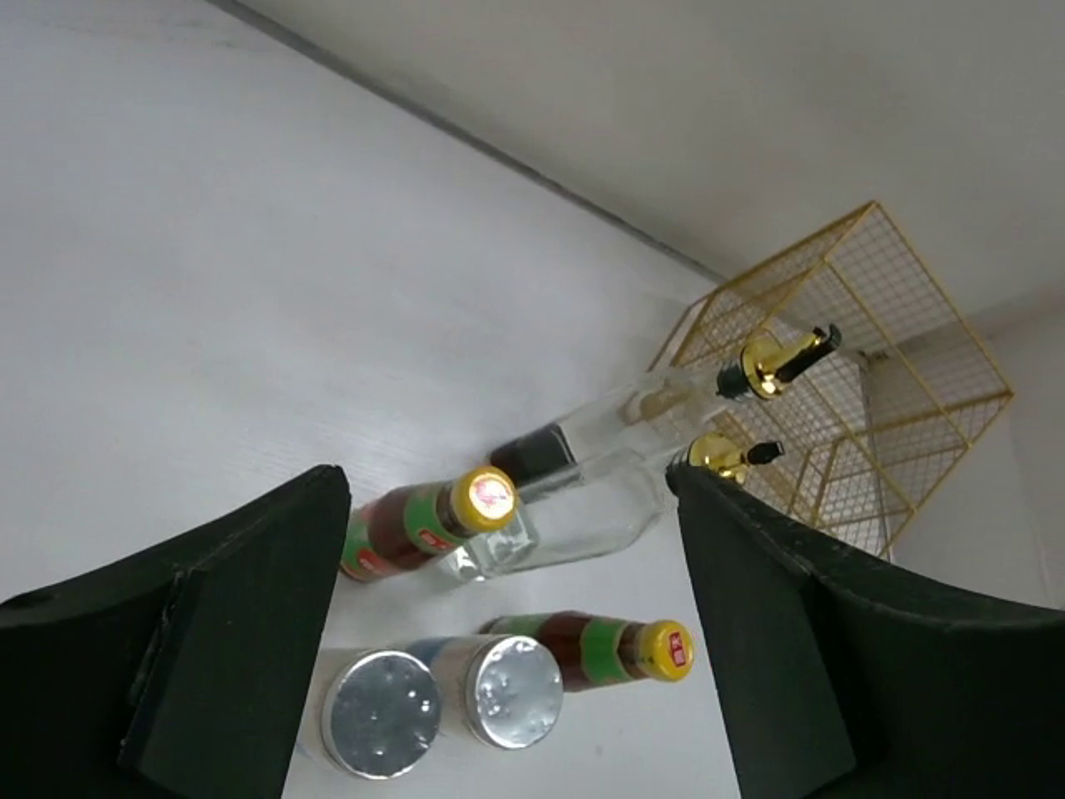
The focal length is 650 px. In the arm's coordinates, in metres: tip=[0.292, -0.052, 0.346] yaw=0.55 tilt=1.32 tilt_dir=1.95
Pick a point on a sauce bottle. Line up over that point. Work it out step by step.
Sauce bottle: at (416, 525)
Going straight down, the gripper lands at: (233, 601)
Error right in the picture: about 0.065 m
Error up in the picture: about 0.033 m
Picture right, in the arm's axes = (cos(yaw), sin(yaw)) = (cos(0.55), sin(0.55)) = (0.853, 0.523)
Picture up, in the arm's axes = (-sin(yaw), cos(yaw)) = (-0.523, 0.853)
Move = error right * picture right + error up * picture up = 0.065 * (0.853, 0.523) + 0.033 * (-0.523, 0.853) = (0.038, 0.062) m
Goal = tip + move = (0.292, -0.052) + (0.038, 0.062) = (0.330, 0.010) m
Length of the move = sqrt(0.038^2 + 0.062^2) = 0.073 m
Lined up before moving (within 0.02 m)? 0.073 >= 0.02, so no
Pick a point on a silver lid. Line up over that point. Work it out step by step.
Silver lid: at (383, 703)
Going straight down, the gripper lands at: (233, 601)
Error right in the picture: about 0.050 m
Error up in the picture: about -0.056 m
Picture right, in the arm's axes = (cos(yaw), sin(yaw)) = (cos(0.55), sin(0.55)) = (0.853, 0.523)
Picture up, in the arm's axes = (-sin(yaw), cos(yaw)) = (-0.523, 0.853)
Move = error right * picture right + error up * picture up = 0.050 * (0.853, 0.523) + (-0.056) * (-0.523, 0.853) = (0.072, -0.022) m
Goal = tip + move = (0.292, -0.052) + (0.072, -0.022) = (0.364, -0.074) m
Length of the move = sqrt(0.072^2 + (-0.022)^2) = 0.075 m
Lined up before moving (within 0.02 m)? 0.075 >= 0.02, so no
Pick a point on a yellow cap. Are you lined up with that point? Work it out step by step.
Yellow cap: at (483, 495)
Going straight down, the gripper lands at: (233, 601)
Error right in the picture: about 0.077 m
Error up in the picture: about 0.040 m
Picture right, in the arm's axes = (cos(yaw), sin(yaw)) = (cos(0.55), sin(0.55)) = (0.853, 0.523)
Picture up, in the arm's axes = (-sin(yaw), cos(yaw)) = (-0.523, 0.853)
Move = error right * picture right + error up * picture up = 0.077 * (0.853, 0.523) + 0.040 * (-0.523, 0.853) = (0.045, 0.074) m
Goal = tip + move = (0.292, -0.052) + (0.045, 0.074) = (0.337, 0.022) m
Length of the move = sqrt(0.045^2 + 0.074^2) = 0.087 m
Lined up (within 0.02 m)? 0.087 >= 0.02, so no
